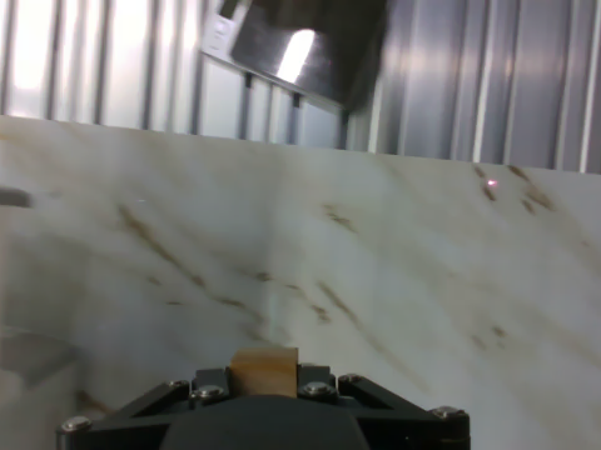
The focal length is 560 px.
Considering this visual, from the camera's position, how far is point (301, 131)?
0.452m

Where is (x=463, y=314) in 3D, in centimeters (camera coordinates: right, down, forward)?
(12.7, 7.0, 45.0)

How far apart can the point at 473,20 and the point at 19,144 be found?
0.376m

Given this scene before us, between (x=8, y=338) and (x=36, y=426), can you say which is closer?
(x=36, y=426)

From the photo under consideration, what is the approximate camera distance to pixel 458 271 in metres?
0.449

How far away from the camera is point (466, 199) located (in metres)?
0.447

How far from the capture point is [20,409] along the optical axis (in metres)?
0.366

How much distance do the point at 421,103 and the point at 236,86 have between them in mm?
147

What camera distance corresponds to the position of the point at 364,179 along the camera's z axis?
0.448 meters

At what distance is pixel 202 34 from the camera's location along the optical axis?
0.451m

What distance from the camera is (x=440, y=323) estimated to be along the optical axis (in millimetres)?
450

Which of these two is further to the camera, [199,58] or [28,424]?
[199,58]

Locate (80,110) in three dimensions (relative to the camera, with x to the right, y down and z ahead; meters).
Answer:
(-0.180, -0.094, 0.455)

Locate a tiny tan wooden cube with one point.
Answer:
[264,373]

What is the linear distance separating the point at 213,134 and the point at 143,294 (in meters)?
0.142

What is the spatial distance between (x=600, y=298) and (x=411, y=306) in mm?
143

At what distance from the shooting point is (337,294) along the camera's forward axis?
0.452 m

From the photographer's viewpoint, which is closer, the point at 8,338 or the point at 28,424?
the point at 28,424
